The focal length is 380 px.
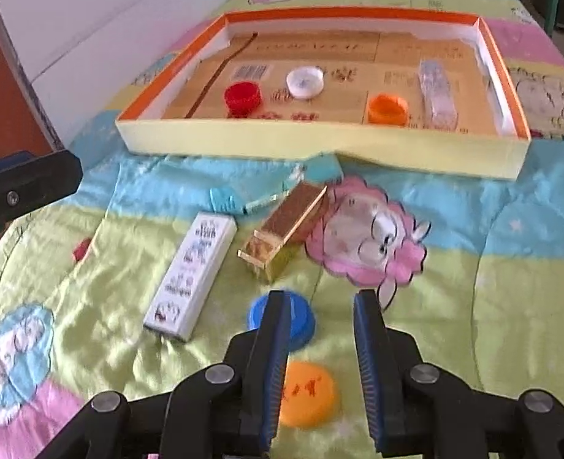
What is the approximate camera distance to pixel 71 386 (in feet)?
0.58

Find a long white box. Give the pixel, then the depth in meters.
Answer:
(192,276), 0.199 meters

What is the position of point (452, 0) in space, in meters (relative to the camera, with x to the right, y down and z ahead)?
(0.247, -0.340, 0.443)

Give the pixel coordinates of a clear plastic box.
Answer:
(438,95)

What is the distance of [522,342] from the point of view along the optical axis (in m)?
0.15

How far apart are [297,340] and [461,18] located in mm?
368

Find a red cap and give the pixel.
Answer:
[242,96]

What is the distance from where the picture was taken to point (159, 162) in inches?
11.17

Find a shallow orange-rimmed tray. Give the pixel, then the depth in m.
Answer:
(317, 144), 0.238 m

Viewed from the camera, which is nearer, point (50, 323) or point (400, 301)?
point (400, 301)

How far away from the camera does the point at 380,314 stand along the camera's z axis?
3.96 inches

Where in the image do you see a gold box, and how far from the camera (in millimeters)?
[284,230], 200 millimeters

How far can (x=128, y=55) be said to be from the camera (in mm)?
399

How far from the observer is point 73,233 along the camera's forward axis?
0.825 feet

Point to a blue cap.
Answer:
[296, 319]

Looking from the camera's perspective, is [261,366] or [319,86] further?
[319,86]

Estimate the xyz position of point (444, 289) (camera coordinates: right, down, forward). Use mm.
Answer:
(82, 32, 178)

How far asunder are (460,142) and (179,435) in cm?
21.1

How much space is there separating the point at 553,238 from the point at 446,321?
9.0 centimetres

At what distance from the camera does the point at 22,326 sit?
0.21m

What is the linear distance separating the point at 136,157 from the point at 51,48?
0.523ft

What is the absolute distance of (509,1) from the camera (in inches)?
17.25
